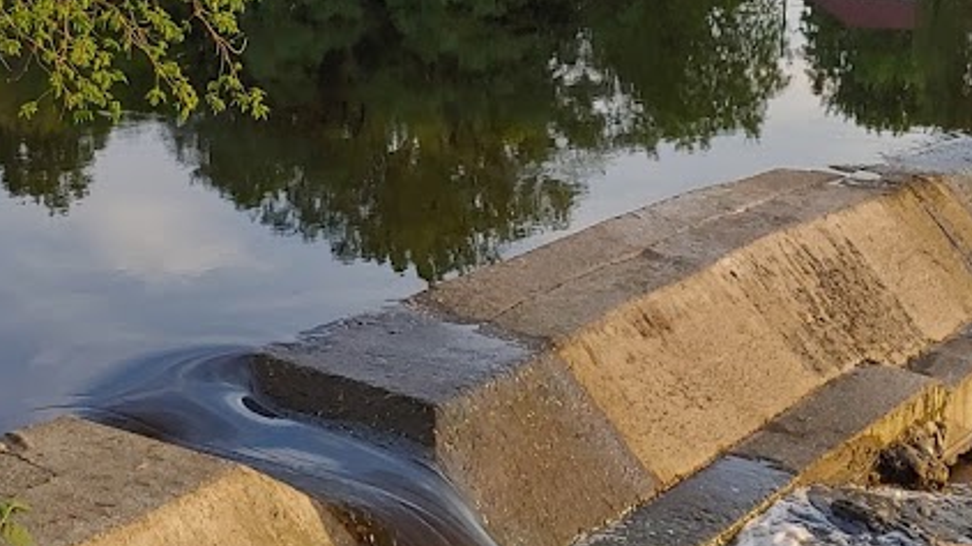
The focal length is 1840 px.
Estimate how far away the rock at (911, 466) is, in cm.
985.9
